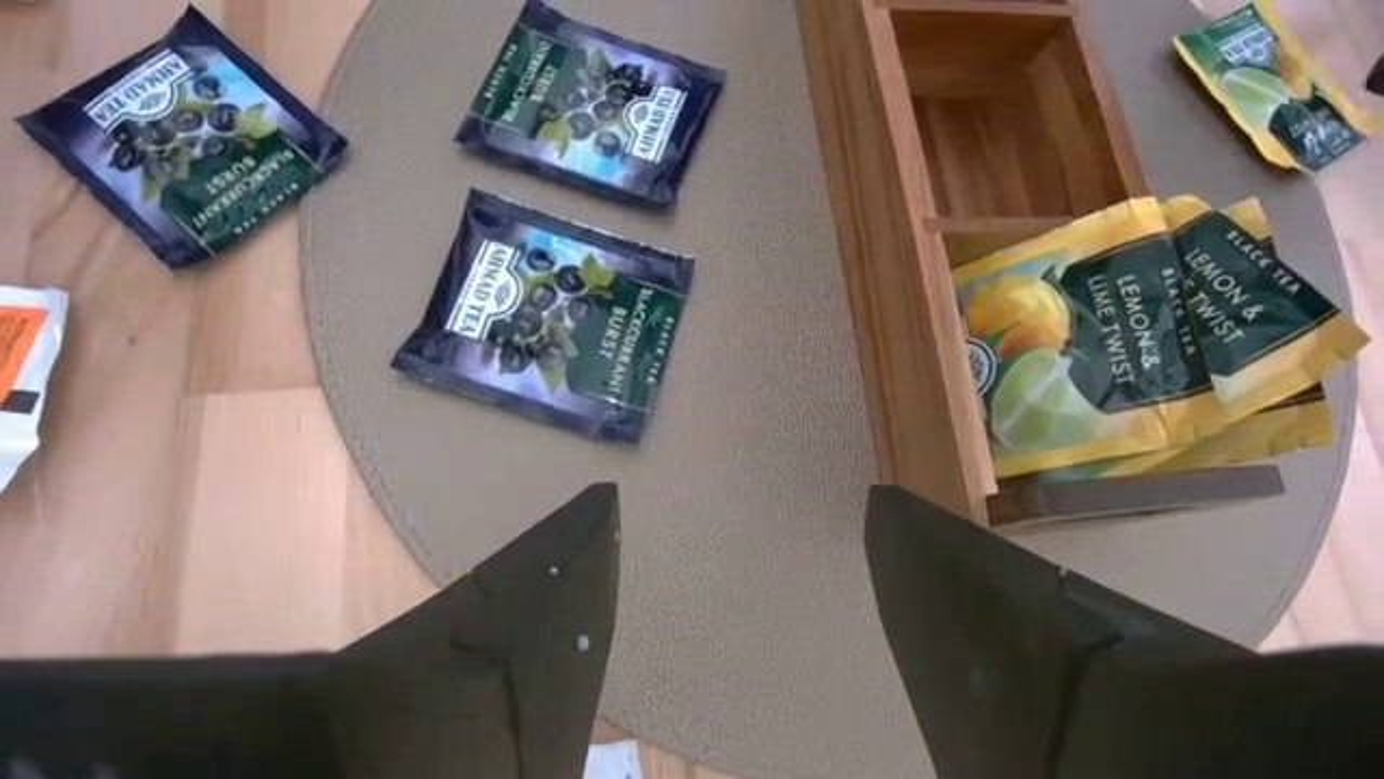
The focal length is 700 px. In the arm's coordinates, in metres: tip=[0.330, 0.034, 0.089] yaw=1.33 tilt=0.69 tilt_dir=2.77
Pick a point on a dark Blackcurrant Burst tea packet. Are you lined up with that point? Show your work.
Dark Blackcurrant Burst tea packet: at (546, 334)
Going straight down, the gripper lands at: (687, 565)
Offset right in the image ≈ -0.044 m
Offset up in the image ≈ 0.067 m
Image right, in the arm's axes = (cos(yaw), sin(yaw)) = (cos(1.33), sin(1.33)) = (0.238, 0.971)
Image up, in the arm's axes = (-sin(yaw), cos(yaw)) = (-0.971, 0.238)
Move = offset right × image right + offset up × image up = -0.044 × (0.238, 0.971) + 0.067 × (-0.971, 0.238) = (-0.076, -0.027) m
New position = tip + move = (0.330, 0.034) + (-0.076, -0.027) = (0.254, 0.007) m
Distance to move = √((-0.076)² + (-0.027)²) = 0.081 m
Lined up (within 0.02 m)? 0.081 ≥ 0.02, so no
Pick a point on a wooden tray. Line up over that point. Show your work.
Wooden tray: at (978, 148)
Going straight down, the gripper lands at: (687, 565)
Offset right in the image ≈ 0.105 m
Offset up in the image ≈ 0.149 m
Image right, in the arm's axes = (cos(yaw), sin(yaw)) = (cos(1.33), sin(1.33)) = (0.238, 0.971)
Image up, in the arm's axes = (-sin(yaw), cos(yaw)) = (-0.971, 0.238)
Move = offset right × image right + offset up × image up = 0.105 × (0.238, 0.971) + 0.149 × (-0.971, 0.238) = (-0.120, 0.137) m
New position = tip + move = (0.330, 0.034) + (-0.120, 0.137) = (0.210, 0.171) m
Distance to move = √((-0.120)² + 0.137²) = 0.182 m
Lined up to begin with (within 0.02 m)? 0.182 ≥ 0.02, so no
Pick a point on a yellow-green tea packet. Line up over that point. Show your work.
Yellow-green tea packet: at (1093, 379)
Going straight down, the gripper lands at: (687, 565)
Offset right in the image ≈ 0.102 m
Offset up in the image ≈ 0.046 m
Image right, in the arm's axes = (cos(yaw), sin(yaw)) = (cos(1.33), sin(1.33)) = (0.238, 0.971)
Image up, in the arm's axes = (-sin(yaw), cos(yaw)) = (-0.971, 0.238)
Move = offset right × image right + offset up × image up = 0.102 × (0.238, 0.971) + 0.046 × (-0.971, 0.238) = (-0.020, 0.110) m
New position = tip + move = (0.330, 0.034) + (-0.020, 0.110) = (0.310, 0.144) m
Distance to move = √((-0.020)² + 0.110²) = 0.112 m
Lined up to begin with (within 0.02 m)? 0.112 ≥ 0.02, so no
